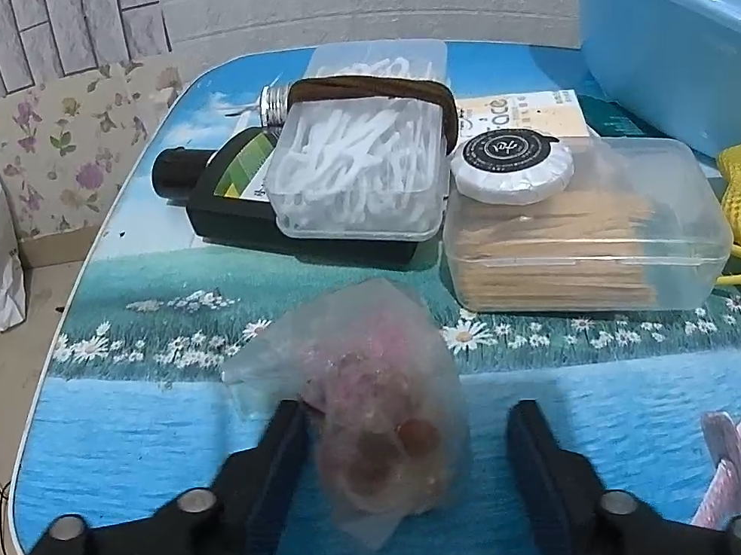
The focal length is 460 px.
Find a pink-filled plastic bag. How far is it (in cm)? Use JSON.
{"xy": [362, 355], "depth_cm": 11.7}
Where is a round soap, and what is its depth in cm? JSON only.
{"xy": [500, 164], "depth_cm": 13.6}
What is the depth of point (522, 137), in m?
0.14
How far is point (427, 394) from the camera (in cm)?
11.3
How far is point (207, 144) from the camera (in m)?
0.23
